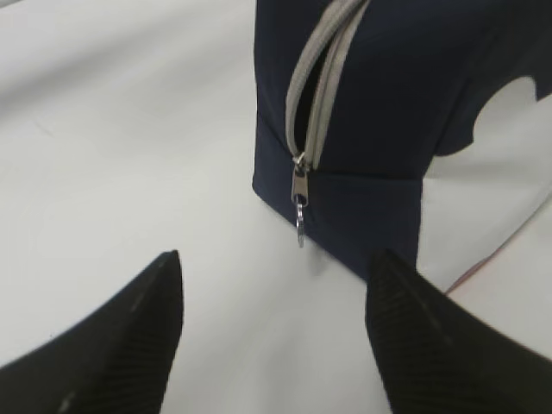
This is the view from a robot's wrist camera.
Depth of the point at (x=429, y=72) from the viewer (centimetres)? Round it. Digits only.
15
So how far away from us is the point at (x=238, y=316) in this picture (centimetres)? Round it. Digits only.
25
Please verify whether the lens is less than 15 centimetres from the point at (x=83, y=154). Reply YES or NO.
NO
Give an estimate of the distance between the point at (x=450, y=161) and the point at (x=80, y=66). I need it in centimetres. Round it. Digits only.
44
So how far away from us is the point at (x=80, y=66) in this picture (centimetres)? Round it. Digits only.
48
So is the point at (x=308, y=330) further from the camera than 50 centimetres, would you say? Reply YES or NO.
NO
